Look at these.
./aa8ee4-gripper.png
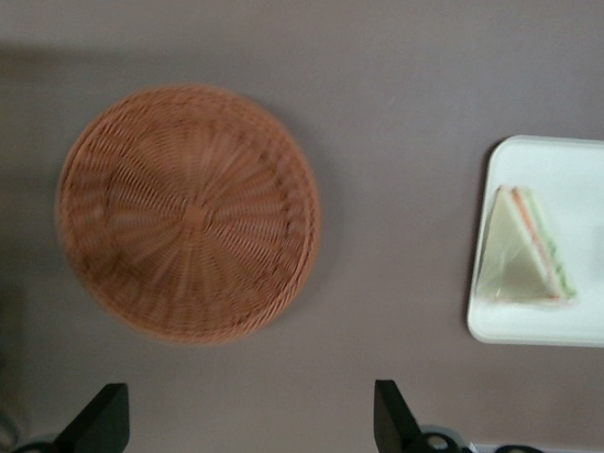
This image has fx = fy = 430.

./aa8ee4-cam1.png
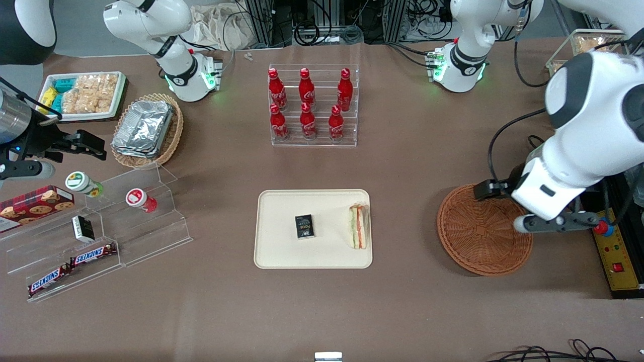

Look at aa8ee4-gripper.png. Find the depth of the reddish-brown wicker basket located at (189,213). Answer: 51.6 centimetres
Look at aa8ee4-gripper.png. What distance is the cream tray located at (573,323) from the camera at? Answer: 56.4 centimetres
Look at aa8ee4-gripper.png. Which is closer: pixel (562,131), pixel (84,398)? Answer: pixel (562,131)
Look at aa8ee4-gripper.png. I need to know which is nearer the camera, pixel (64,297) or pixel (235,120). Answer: pixel (235,120)
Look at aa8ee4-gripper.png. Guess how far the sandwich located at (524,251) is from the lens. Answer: 53.9 centimetres
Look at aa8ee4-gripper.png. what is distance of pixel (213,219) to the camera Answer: 51.8 centimetres
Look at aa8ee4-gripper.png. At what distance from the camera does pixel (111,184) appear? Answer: 50.8 centimetres
